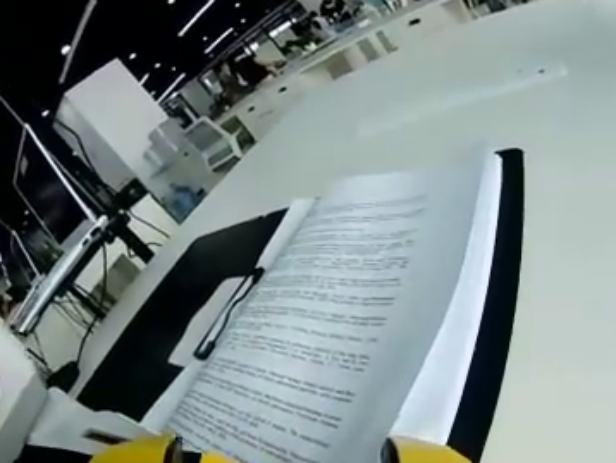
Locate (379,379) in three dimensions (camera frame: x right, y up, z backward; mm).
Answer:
(34, -66, -154)

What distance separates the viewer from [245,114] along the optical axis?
9.856 ft

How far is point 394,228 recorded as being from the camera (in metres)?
0.246

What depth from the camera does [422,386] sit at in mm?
138

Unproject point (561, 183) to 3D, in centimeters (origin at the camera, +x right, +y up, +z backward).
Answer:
(16.1, 3.7, -19.0)

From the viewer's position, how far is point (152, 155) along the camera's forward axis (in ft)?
13.540

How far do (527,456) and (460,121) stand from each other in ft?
1.056

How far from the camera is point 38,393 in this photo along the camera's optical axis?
0.112 m

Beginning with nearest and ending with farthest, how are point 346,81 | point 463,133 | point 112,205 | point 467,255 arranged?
1. point 467,255
2. point 463,133
3. point 112,205
4. point 346,81

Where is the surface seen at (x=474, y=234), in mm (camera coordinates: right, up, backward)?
(97, 1, -198)

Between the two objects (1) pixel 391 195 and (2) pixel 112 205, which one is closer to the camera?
(1) pixel 391 195

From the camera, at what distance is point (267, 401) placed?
0.588 feet

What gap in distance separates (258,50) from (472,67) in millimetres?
5523

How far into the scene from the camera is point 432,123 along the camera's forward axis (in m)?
0.380

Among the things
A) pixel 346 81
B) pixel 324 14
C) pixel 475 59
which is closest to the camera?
pixel 475 59

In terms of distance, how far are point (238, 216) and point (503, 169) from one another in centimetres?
38.4

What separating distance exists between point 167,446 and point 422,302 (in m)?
0.140

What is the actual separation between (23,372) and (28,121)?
63.3cm

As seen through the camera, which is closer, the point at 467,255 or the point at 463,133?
the point at 467,255

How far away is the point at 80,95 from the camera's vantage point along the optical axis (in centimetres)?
383.0

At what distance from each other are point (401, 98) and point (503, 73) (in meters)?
0.173

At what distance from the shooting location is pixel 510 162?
23.7cm

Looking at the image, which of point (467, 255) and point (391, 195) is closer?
point (467, 255)
